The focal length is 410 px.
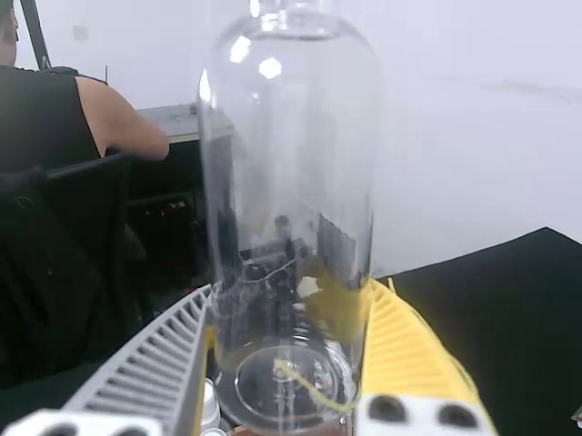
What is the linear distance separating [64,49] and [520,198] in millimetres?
1593

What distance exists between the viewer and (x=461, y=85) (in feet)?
2.628

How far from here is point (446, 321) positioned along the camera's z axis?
52.1cm

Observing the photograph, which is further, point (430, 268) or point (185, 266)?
point (185, 266)

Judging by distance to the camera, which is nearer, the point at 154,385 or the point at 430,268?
the point at 154,385

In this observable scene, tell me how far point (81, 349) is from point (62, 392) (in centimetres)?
24.6

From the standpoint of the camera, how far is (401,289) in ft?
1.893

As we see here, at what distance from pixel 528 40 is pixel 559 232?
0.315 m

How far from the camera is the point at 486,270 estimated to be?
1.983 feet

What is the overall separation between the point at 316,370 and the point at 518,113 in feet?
2.360

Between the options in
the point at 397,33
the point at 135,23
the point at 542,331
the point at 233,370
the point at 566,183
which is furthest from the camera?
the point at 135,23

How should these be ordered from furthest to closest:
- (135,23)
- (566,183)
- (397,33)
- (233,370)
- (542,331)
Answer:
(135,23) → (397,33) → (566,183) → (542,331) → (233,370)

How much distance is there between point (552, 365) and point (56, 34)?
5.795 feet

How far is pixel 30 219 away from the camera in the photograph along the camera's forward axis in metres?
0.579

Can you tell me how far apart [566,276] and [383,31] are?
0.672 meters

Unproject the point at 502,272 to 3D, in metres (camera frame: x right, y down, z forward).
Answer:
(0.321, 0.087, 0.598)

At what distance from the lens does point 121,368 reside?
11.3 cm

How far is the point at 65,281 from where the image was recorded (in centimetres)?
63.6

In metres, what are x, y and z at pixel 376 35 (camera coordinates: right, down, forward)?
(0.232, -0.430, 1.002)

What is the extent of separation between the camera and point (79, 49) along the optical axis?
1.549 meters

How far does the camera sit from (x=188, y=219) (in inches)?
64.78

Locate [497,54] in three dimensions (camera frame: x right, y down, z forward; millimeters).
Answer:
(376, -274, 715)

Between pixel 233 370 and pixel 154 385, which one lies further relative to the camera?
pixel 233 370
